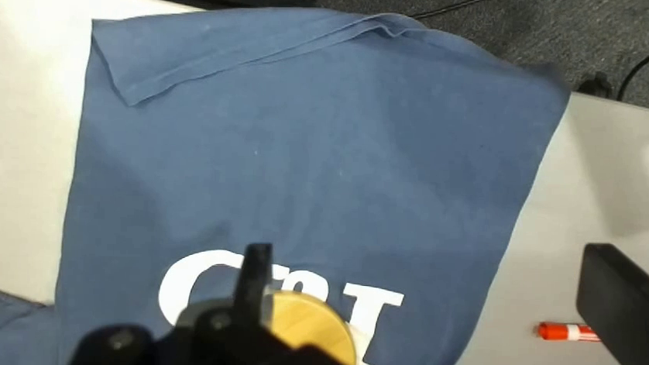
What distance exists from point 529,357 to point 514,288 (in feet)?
0.291

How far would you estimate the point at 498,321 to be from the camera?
0.617 meters

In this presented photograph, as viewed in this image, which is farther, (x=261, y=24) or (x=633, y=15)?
(x=633, y=15)

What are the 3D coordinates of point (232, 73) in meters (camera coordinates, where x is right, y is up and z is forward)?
(-0.087, 0.104, 0.539)

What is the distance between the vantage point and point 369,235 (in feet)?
1.918

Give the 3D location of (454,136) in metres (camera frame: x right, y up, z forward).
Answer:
(0.125, 0.044, 0.554)

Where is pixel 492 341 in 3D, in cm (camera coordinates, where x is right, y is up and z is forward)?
(18.4, -17.4, 62.5)

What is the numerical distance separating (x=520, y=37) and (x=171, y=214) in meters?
0.985

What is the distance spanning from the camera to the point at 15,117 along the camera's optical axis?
0.552 meters

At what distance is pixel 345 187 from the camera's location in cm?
57.0

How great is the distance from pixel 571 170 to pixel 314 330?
305 millimetres

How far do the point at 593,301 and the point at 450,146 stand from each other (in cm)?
41.3

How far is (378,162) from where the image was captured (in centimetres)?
56.3

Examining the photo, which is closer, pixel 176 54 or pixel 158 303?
pixel 176 54

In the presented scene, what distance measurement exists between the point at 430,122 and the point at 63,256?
0.398m

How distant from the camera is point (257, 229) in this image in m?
0.580

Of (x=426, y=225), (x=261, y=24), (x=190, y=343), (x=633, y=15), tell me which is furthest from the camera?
(x=633, y=15)

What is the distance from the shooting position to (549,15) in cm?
126.3

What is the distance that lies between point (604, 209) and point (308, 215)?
11.80 inches

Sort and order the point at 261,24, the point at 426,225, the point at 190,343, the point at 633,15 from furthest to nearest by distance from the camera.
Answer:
the point at 633,15, the point at 426,225, the point at 261,24, the point at 190,343

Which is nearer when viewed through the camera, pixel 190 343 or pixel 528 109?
pixel 190 343

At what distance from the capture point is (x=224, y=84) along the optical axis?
543mm

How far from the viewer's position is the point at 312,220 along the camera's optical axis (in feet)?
1.899
